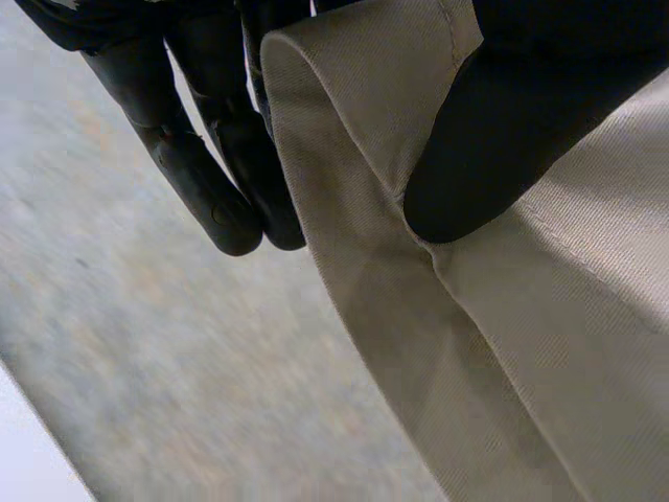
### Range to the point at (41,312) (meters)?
0.462

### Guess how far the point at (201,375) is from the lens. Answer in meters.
0.470

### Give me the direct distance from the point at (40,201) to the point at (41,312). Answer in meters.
0.127

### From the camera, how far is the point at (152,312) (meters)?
0.470

